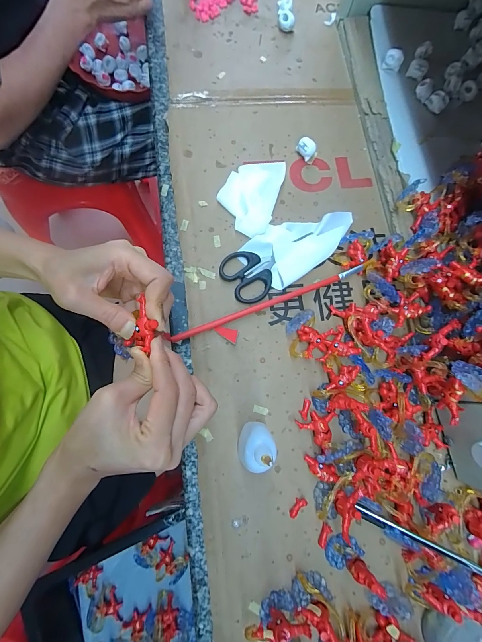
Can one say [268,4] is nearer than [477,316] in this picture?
No

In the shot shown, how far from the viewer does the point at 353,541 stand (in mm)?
314

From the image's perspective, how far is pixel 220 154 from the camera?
40.0 centimetres

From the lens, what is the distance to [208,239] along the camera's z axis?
0.38 meters

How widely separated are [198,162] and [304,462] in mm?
394

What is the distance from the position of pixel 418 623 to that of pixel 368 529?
9.7cm

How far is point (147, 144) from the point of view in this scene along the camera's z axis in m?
0.59

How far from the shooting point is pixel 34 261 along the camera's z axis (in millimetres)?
245

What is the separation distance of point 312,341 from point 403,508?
19.4 cm

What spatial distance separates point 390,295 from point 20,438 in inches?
17.52

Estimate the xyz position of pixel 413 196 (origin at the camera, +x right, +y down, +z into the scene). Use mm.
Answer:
(211, -153, 371)

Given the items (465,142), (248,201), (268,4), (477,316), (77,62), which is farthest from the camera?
(77,62)

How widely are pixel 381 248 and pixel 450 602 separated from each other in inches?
14.25

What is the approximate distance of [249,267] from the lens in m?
0.36

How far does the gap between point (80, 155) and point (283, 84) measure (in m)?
0.39

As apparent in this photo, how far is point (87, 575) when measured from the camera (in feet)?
1.59

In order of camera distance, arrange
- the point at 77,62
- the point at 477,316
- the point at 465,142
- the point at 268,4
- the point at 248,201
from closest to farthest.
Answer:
the point at 477,316 → the point at 248,201 → the point at 465,142 → the point at 268,4 → the point at 77,62

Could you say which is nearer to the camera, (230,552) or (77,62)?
(230,552)

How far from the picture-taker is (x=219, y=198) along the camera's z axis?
381mm

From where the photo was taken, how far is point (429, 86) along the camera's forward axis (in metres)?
0.41

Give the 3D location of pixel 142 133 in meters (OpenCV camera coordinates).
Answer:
(-0.192, -0.361, 0.568)

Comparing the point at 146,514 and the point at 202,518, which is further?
the point at 146,514

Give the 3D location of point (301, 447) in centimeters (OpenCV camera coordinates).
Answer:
(6.6, 14.1, 33.1)
